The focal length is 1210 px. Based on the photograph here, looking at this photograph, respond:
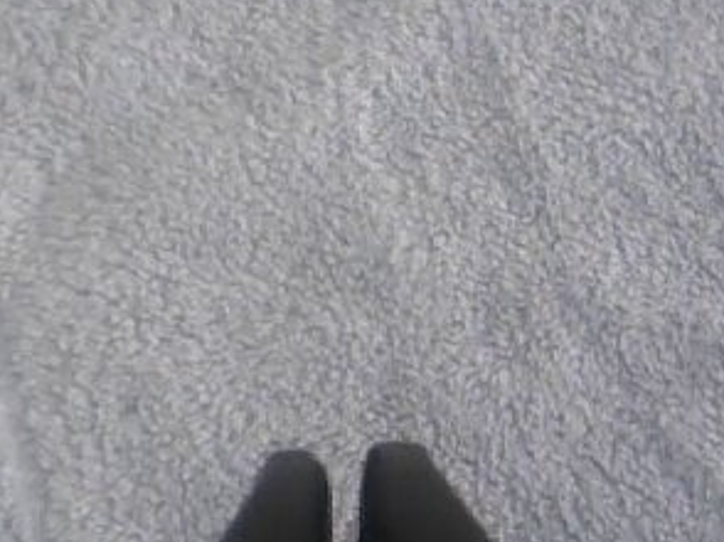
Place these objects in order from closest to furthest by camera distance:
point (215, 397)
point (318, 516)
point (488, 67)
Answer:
point (318, 516), point (215, 397), point (488, 67)

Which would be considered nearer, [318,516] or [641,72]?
[318,516]

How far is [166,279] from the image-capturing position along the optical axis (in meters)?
0.251

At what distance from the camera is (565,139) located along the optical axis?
0.261m

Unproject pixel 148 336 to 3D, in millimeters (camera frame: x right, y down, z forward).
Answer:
(-44, 13, 247)

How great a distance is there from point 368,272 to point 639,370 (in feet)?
0.194

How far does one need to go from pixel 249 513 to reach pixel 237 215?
16.0cm

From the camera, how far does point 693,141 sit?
262 millimetres

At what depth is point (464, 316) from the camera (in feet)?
0.823

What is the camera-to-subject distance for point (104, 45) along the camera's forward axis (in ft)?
0.861

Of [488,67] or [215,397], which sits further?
[488,67]

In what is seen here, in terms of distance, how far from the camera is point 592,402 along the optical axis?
248 mm

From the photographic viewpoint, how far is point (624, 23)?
268mm

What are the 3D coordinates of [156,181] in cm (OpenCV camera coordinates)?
(-4.4, -1.9, 25.6)

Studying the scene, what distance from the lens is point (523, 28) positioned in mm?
267

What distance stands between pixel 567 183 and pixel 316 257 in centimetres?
5.6

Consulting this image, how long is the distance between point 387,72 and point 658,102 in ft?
0.193

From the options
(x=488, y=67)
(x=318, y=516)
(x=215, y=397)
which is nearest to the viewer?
(x=318, y=516)

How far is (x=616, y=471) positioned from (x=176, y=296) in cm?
9.6

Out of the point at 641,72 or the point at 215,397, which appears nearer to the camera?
the point at 215,397

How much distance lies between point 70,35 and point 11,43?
0.013 meters

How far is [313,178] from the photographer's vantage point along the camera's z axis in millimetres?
256

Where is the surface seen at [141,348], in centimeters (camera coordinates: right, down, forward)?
(-4.5, 1.6, 24.7)
